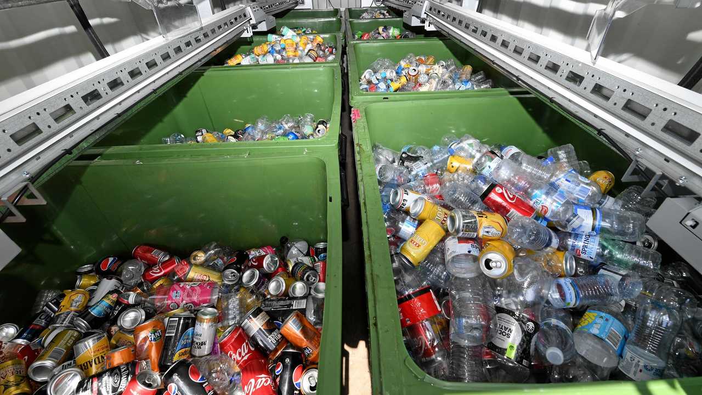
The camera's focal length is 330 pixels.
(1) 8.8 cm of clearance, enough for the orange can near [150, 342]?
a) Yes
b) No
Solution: a
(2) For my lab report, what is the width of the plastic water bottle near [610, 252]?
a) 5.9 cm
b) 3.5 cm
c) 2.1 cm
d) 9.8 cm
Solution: a
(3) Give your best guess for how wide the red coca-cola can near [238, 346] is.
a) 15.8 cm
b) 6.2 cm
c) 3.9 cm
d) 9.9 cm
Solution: b
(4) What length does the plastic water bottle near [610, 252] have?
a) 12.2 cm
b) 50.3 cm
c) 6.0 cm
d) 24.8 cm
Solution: d
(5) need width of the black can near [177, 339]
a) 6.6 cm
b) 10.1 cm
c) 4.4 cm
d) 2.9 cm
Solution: a
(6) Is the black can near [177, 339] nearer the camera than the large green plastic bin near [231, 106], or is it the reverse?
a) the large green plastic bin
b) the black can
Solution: b
